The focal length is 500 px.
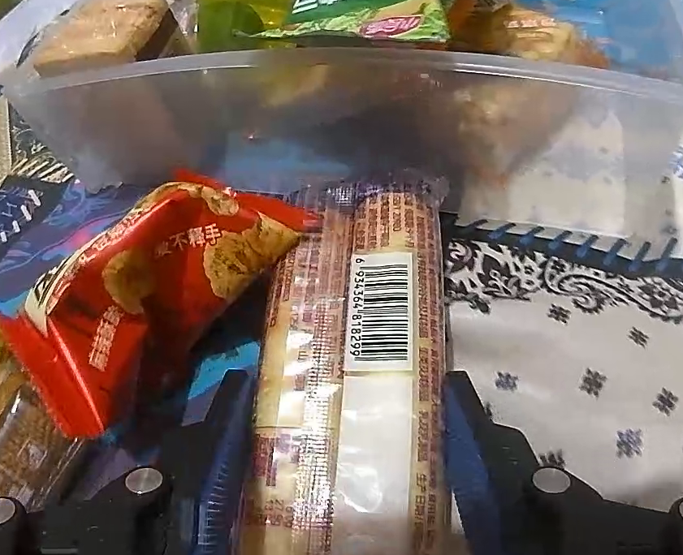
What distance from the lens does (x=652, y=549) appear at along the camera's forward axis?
5.9cm

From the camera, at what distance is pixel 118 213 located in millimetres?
203

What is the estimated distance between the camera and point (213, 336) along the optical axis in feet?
0.493

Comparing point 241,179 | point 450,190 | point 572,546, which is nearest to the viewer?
point 572,546

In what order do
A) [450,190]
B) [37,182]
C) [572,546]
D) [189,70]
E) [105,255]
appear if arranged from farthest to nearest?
[37,182]
[450,190]
[189,70]
[105,255]
[572,546]

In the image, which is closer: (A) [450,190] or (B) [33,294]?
(B) [33,294]

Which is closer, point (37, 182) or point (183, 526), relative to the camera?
point (183, 526)

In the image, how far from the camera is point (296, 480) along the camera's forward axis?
97 millimetres

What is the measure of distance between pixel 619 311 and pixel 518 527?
0.088m

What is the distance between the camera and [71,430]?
0.319 ft

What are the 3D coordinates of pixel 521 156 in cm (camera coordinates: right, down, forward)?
(5.3, -3.5, 13.7)

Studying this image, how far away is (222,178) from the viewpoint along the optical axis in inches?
7.55

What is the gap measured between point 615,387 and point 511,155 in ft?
0.236

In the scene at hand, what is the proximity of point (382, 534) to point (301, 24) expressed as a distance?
12.5 cm

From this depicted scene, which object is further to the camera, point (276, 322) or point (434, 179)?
point (434, 179)

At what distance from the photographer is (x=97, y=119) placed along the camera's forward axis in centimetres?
17.3

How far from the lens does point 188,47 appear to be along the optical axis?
0.177 metres

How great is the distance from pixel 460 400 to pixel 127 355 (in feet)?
0.258

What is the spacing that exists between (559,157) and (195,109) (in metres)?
0.116

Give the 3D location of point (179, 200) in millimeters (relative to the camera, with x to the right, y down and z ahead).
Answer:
(-40, -19, 119)

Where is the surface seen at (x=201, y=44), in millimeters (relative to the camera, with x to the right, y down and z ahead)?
(-56, -92, 179)

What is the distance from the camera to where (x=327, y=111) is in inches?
5.60

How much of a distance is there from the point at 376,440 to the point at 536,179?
0.094 metres
